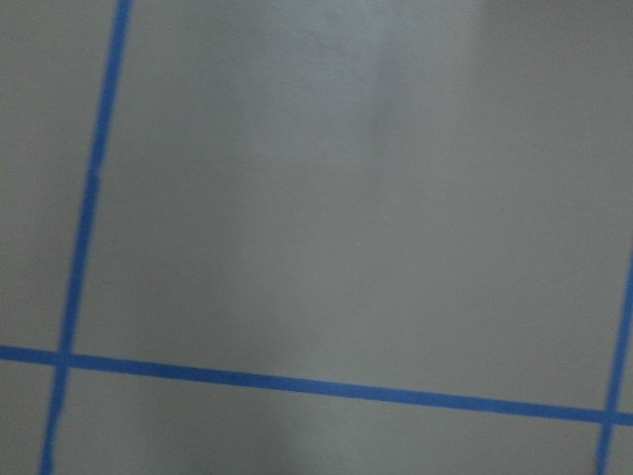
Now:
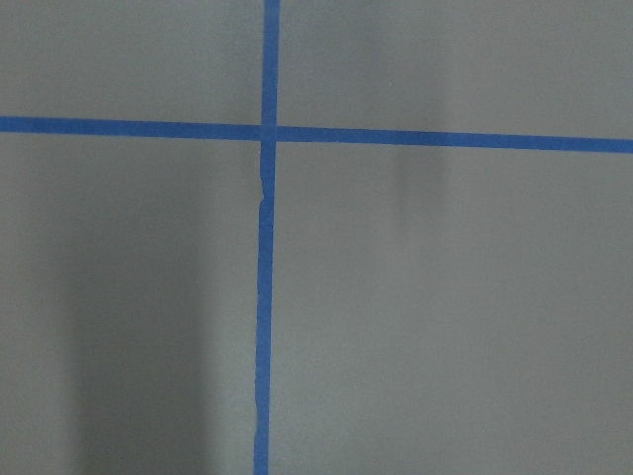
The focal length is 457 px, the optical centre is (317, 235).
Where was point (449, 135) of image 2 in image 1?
out of view
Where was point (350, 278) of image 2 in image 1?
out of view
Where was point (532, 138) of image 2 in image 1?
out of view
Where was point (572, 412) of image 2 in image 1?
out of view
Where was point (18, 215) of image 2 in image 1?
[331, 442]
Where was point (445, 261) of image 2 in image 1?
out of view
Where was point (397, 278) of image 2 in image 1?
out of view
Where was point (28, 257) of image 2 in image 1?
out of view
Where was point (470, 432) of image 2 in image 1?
out of view
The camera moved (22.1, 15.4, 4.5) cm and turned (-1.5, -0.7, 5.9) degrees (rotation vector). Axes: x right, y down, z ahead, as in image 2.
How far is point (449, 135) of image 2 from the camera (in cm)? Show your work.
Same point in image 1: out of view, so can't triangulate
Depth: about 31.0 cm
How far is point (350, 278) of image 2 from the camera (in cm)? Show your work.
Same point in image 1: out of view, so can't triangulate
Depth: about 31.1 cm
